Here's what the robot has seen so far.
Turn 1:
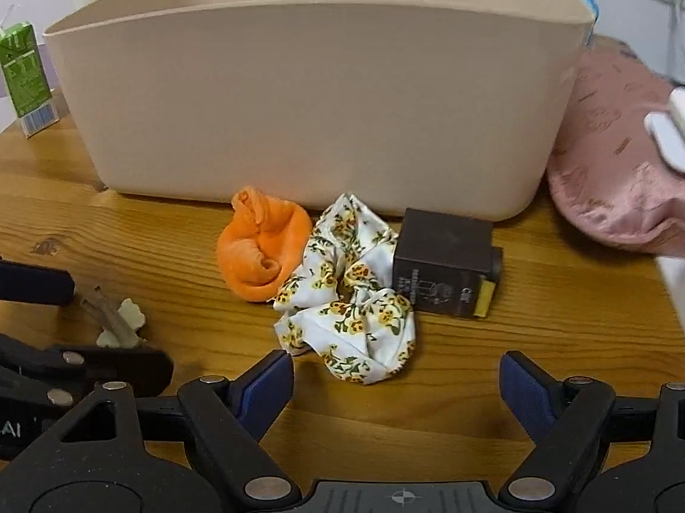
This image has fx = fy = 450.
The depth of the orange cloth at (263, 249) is 0.197 m.
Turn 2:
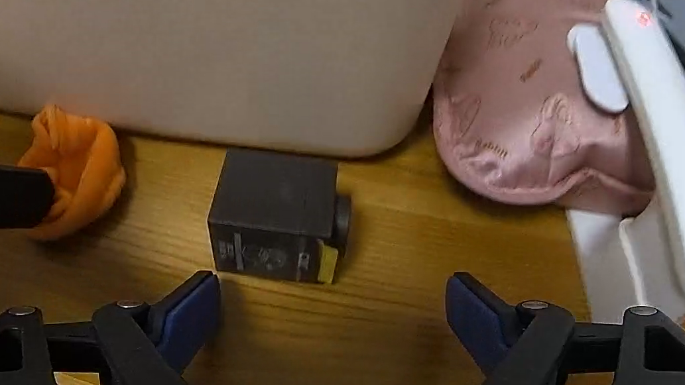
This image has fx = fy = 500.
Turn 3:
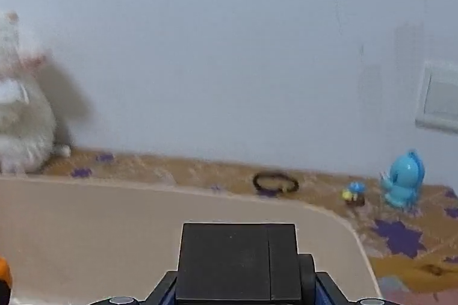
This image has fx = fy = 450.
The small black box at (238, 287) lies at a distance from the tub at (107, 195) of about 0.211 m.
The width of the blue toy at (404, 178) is 0.050 m.
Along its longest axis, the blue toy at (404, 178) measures 0.075 m.
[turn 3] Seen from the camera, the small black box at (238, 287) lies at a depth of 0.122 m.
